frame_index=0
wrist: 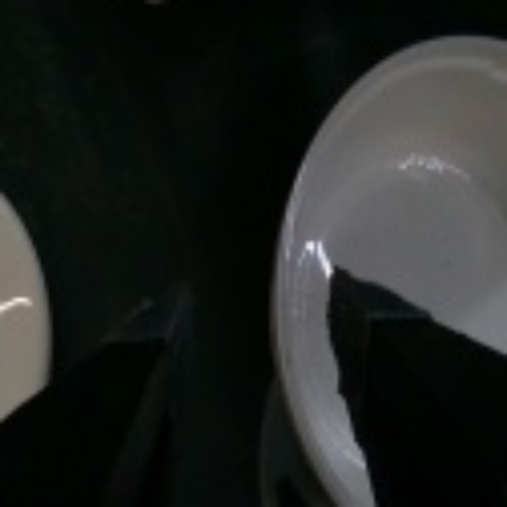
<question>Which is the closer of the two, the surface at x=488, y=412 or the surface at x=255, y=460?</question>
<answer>surface at x=488, y=412</answer>
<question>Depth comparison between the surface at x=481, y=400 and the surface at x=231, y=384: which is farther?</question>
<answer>surface at x=231, y=384</answer>
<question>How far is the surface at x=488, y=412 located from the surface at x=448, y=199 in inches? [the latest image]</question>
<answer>6.3</answer>
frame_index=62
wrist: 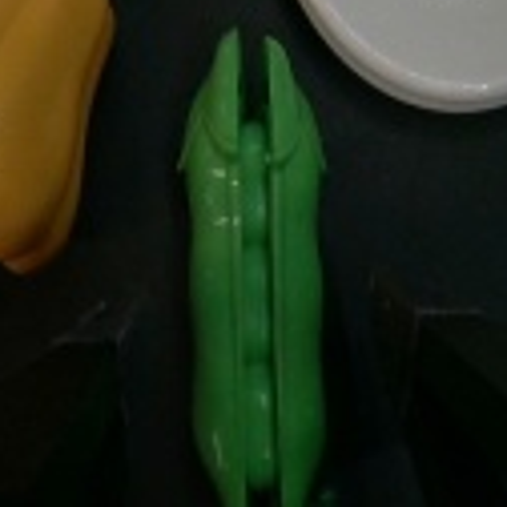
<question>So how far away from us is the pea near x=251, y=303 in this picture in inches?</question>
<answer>6.1</answer>
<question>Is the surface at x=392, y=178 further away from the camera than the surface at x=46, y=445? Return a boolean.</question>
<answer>true</answer>
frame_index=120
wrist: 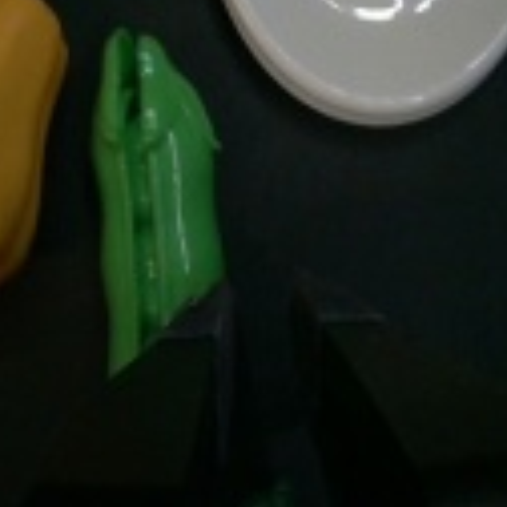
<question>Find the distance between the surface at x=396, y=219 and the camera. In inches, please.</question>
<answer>7.6</answer>
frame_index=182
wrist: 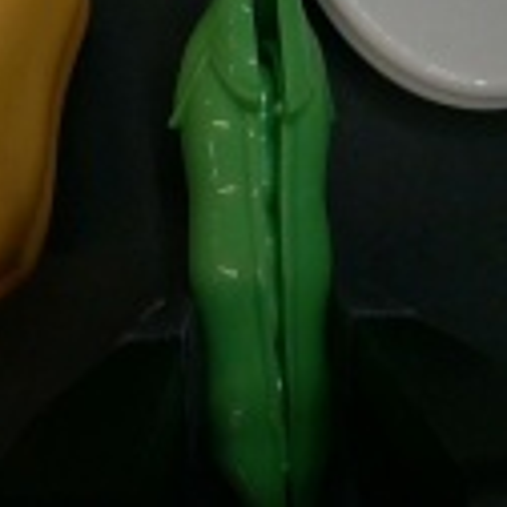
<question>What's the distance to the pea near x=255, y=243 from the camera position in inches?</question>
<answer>5.0</answer>
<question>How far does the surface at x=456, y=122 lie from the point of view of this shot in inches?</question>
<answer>6.1</answer>
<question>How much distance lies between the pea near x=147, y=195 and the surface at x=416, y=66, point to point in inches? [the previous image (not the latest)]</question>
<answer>3.3</answer>
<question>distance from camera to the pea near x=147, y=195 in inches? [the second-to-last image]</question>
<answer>6.4</answer>
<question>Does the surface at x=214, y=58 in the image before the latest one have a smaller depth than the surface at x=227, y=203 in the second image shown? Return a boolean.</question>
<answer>false</answer>
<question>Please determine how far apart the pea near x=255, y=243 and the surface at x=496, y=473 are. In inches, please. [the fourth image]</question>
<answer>2.4</answer>
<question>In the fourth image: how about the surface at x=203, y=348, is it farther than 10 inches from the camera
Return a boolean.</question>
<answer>false</answer>
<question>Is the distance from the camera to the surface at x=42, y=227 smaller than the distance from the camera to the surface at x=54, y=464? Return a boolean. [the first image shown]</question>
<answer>false</answer>
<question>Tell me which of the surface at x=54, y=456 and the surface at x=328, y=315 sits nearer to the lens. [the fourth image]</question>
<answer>surface at x=54, y=456</answer>
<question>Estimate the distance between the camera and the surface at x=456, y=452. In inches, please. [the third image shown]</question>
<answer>3.1</answer>
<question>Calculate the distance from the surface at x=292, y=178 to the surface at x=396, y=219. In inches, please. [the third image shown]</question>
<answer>1.3</answer>
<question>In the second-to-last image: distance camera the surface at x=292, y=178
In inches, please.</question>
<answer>7.5</answer>
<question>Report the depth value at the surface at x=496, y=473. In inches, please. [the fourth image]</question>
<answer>3.0</answer>
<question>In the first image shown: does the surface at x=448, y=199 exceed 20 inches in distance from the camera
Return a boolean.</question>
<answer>false</answer>
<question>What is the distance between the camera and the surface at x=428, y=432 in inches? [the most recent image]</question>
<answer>3.3</answer>
